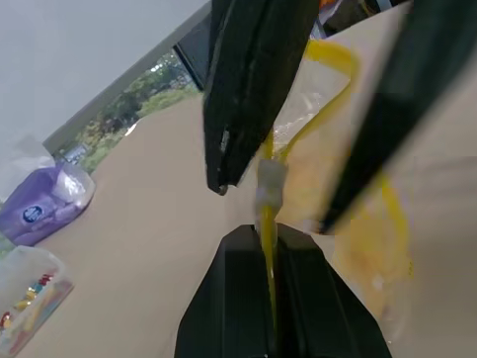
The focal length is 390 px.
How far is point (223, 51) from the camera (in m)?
0.069
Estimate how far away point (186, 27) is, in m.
1.043
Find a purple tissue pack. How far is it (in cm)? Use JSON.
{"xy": [56, 193], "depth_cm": 54.0}
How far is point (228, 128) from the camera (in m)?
0.074
